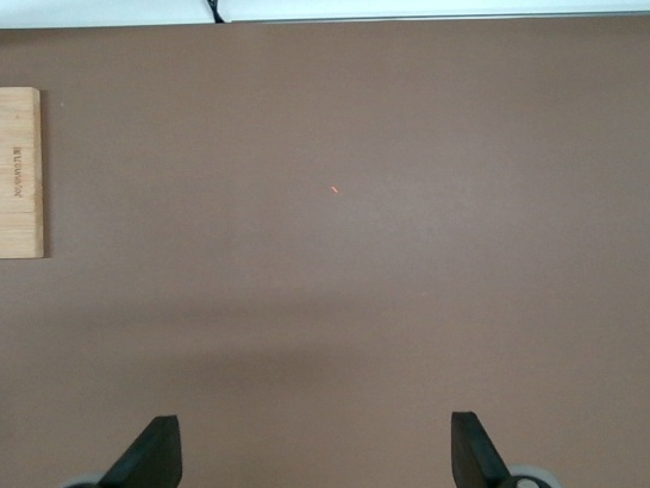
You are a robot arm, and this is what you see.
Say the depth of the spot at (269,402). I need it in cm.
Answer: 65.5
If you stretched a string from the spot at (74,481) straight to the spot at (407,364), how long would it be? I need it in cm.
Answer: 50.8
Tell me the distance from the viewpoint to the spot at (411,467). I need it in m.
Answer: 0.642
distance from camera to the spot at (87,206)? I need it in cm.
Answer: 67.3
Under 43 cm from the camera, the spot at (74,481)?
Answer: no
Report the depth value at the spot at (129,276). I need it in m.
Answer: 0.669
